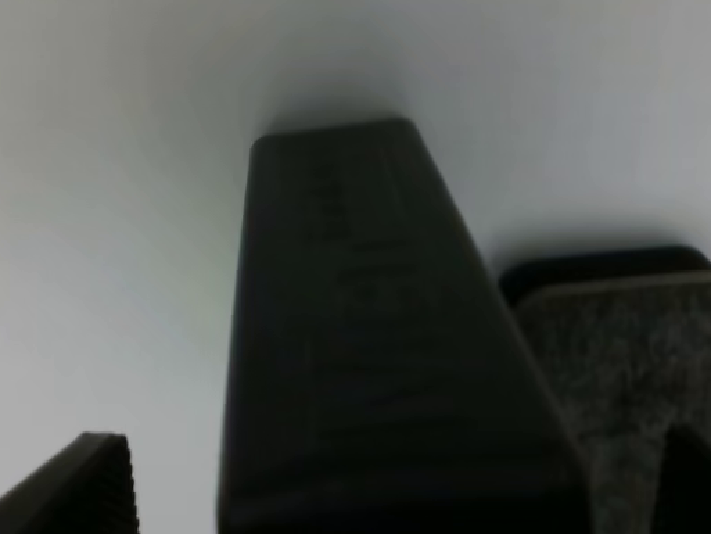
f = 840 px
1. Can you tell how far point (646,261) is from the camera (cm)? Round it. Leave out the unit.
18
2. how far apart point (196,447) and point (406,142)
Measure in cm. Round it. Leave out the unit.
9
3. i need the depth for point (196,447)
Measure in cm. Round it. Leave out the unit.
20
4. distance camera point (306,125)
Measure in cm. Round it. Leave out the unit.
17
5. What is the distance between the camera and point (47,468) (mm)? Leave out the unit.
108
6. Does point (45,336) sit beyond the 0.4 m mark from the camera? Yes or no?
no
